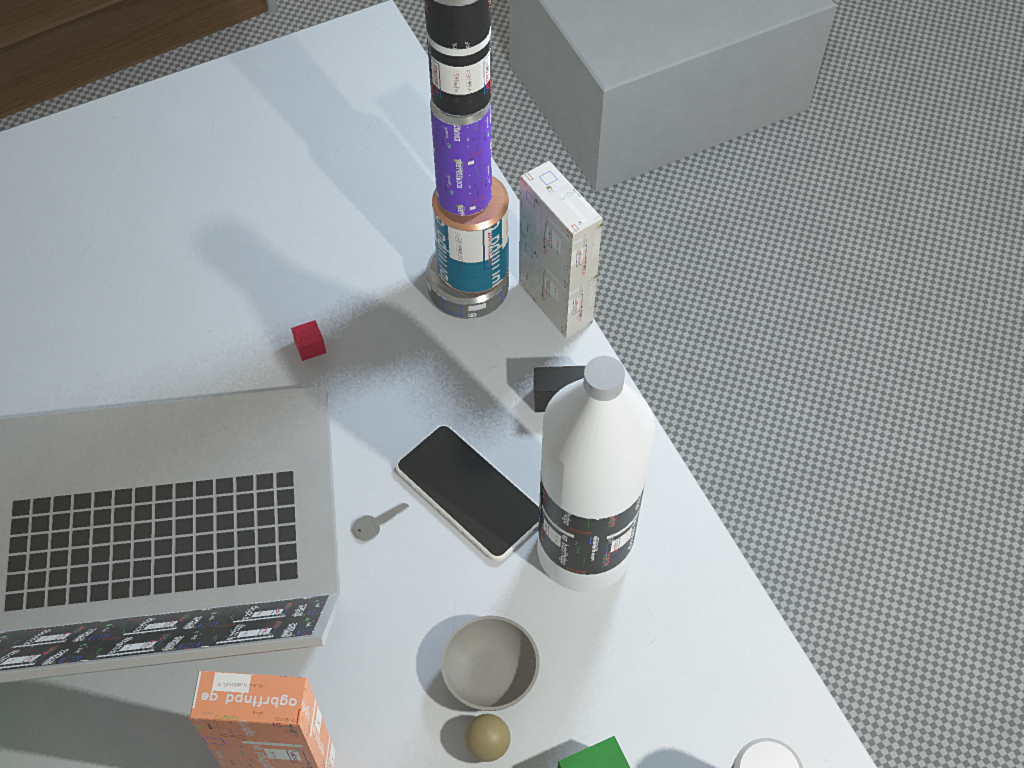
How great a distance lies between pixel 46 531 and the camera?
49.27 inches

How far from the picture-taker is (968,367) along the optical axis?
218.3 centimetres

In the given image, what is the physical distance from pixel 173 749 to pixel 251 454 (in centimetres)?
28.5

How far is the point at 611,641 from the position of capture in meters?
1.209

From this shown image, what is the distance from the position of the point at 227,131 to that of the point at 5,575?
0.565 m

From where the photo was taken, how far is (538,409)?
1.327m

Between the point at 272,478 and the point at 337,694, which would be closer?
the point at 337,694

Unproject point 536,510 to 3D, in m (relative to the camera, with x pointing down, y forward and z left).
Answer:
(0.119, 1.268, -0.023)

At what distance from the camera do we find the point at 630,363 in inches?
86.07

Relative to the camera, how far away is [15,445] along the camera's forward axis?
1.299 metres

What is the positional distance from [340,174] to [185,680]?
1.927 ft

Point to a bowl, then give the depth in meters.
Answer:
[490,663], 1.194 meters

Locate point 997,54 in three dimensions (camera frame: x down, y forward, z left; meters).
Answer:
(-0.624, 2.547, -0.919)

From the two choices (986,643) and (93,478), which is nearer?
(93,478)

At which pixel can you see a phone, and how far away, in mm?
(470, 492), 1277 mm

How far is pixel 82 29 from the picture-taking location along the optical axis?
256.5 cm

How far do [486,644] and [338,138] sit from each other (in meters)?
0.624

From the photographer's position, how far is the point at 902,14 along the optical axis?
260.2cm

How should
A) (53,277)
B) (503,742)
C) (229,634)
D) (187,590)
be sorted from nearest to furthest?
(229,634), (503,742), (187,590), (53,277)
